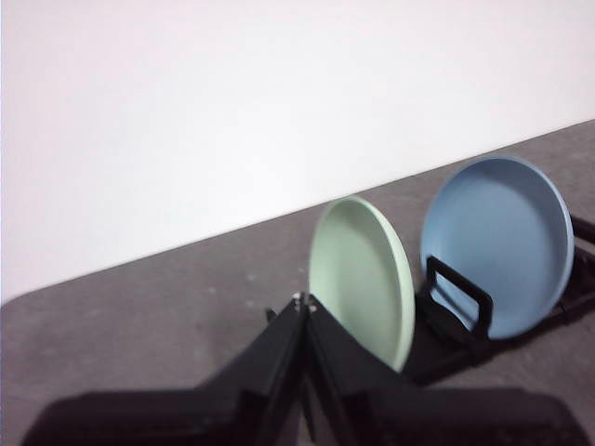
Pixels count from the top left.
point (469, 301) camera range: 20.0 inches
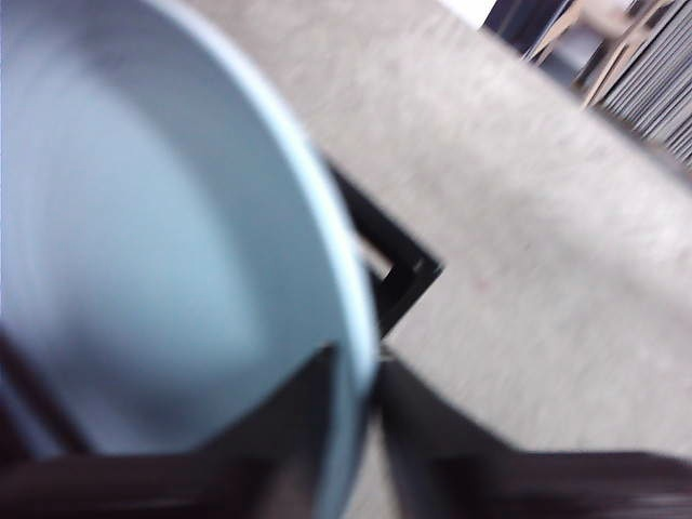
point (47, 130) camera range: 6.6 inches
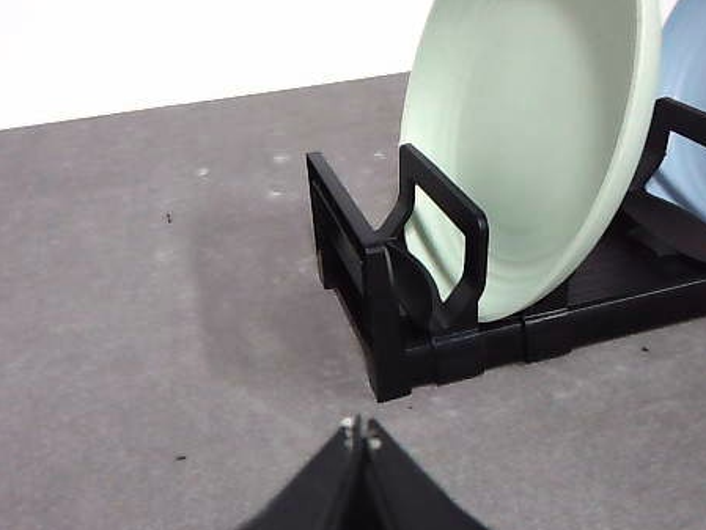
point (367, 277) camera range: 11.7 inches
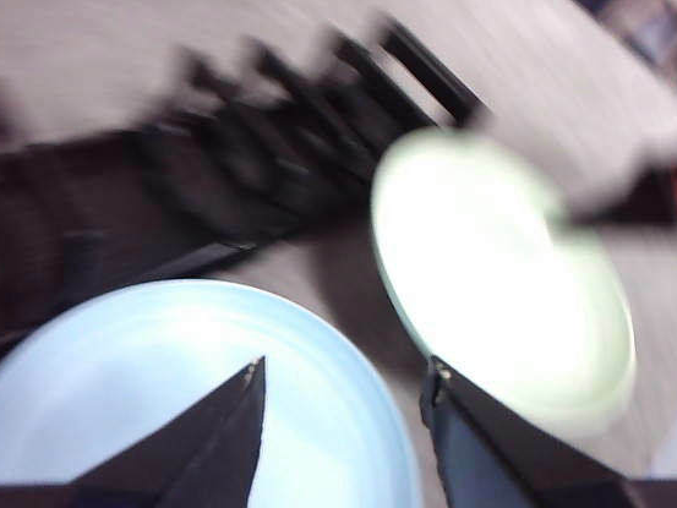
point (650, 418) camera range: 15.1 inches
